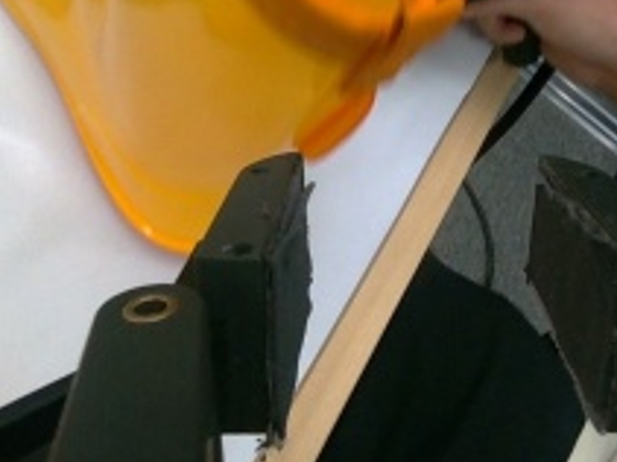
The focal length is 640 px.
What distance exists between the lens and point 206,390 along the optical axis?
0.065 metres

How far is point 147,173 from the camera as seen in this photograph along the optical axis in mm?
258

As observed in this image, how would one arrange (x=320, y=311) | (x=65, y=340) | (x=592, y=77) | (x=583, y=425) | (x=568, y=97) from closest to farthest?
(x=65, y=340) → (x=320, y=311) → (x=592, y=77) → (x=583, y=425) → (x=568, y=97)

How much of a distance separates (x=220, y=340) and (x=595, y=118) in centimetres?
144.9

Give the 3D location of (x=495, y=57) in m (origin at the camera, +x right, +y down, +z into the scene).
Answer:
(0.121, -0.113, 0.397)

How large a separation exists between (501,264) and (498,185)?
16.4 cm

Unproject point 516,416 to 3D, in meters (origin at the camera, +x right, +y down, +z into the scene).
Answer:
(0.132, 0.118, 0.393)

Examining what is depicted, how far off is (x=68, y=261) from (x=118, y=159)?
48 millimetres

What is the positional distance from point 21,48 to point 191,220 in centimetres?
11.8

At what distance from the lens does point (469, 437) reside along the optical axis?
0.381m

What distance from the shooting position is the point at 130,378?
0.216ft

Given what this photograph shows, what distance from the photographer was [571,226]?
8.9 cm

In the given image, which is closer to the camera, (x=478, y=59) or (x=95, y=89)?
(x=95, y=89)

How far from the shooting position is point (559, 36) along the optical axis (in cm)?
33.6

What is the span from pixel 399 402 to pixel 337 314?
0.344 ft

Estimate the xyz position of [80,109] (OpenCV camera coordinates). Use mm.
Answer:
(-96, -52, 281)

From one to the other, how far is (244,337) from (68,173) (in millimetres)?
231

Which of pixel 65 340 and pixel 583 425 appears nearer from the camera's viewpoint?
pixel 65 340

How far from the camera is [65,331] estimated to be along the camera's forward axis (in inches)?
10.56

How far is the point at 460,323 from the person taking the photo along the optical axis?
0.413 m

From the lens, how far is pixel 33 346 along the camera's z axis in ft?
0.863

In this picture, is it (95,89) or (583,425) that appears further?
(583,425)

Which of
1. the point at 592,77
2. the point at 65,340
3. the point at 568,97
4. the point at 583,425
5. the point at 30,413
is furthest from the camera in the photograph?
the point at 568,97
